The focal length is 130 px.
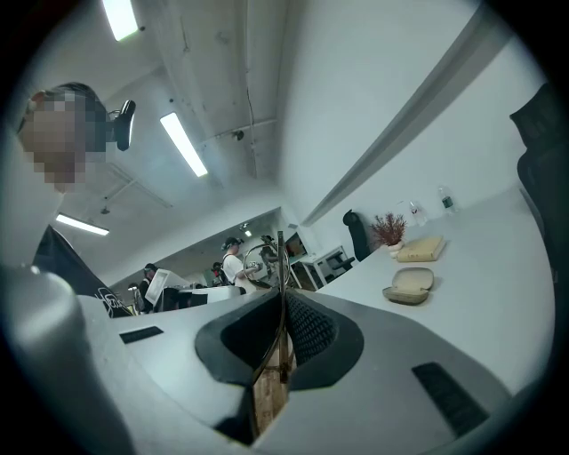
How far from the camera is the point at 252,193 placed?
10.624 feet

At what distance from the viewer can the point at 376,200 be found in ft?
3.804

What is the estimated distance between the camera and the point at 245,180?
3.290 m

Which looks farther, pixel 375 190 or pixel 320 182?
pixel 320 182

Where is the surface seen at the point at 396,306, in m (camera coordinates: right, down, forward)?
(0.366, 0.262, 0.326)

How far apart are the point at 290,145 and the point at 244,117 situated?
2.958 ft

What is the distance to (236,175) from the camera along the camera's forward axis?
3.097m

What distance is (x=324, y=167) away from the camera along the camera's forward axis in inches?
57.69

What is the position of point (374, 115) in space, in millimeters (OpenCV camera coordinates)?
(615, -764, 661)

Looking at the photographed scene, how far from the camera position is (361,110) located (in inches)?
28.57

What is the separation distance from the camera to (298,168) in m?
2.041

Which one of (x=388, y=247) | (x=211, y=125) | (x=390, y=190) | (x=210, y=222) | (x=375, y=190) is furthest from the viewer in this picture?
(x=210, y=222)

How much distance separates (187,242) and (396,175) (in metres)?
3.813

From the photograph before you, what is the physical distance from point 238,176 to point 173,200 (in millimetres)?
1777

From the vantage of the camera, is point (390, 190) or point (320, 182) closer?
point (390, 190)

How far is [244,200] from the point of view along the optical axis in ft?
10.374

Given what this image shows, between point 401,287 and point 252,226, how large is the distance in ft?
15.227

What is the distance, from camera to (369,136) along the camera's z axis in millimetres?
795

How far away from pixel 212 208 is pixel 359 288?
10.912 feet

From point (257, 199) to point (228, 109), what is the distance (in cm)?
199.6

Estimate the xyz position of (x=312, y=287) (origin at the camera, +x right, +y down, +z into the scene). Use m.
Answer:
(0.628, 1.407, 2.895)

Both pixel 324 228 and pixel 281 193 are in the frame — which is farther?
pixel 281 193

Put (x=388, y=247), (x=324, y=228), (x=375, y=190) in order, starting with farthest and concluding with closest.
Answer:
(x=324, y=228), (x=375, y=190), (x=388, y=247)
